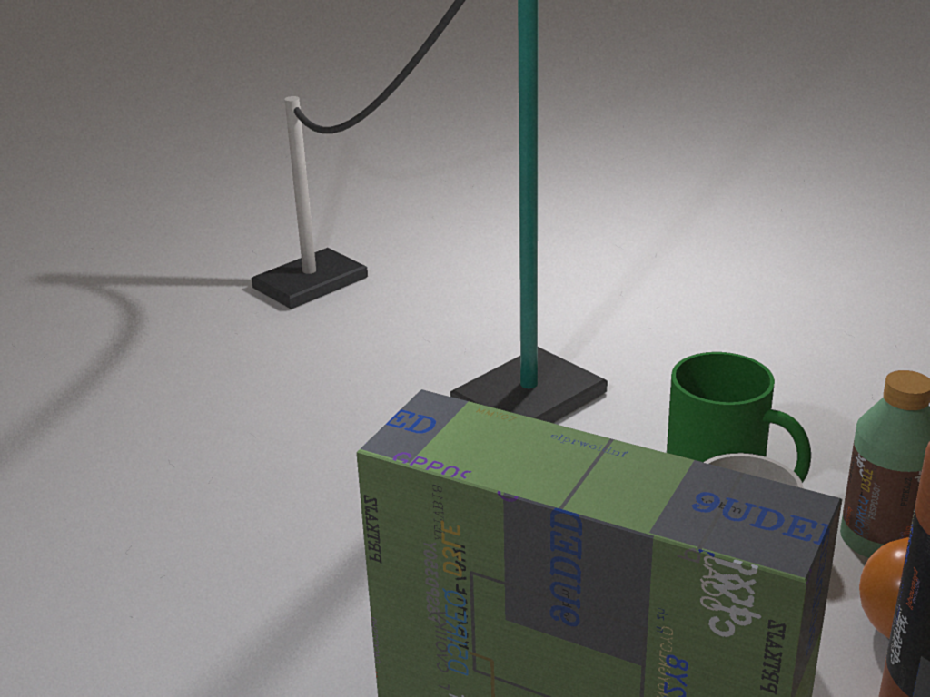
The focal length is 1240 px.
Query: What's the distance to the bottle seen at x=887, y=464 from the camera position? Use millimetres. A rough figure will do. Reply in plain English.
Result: 826 millimeters.
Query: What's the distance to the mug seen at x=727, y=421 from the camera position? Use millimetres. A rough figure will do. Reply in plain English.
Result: 868 millimeters.
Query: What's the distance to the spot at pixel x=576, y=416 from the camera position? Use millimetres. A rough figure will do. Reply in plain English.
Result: 1034 millimeters.
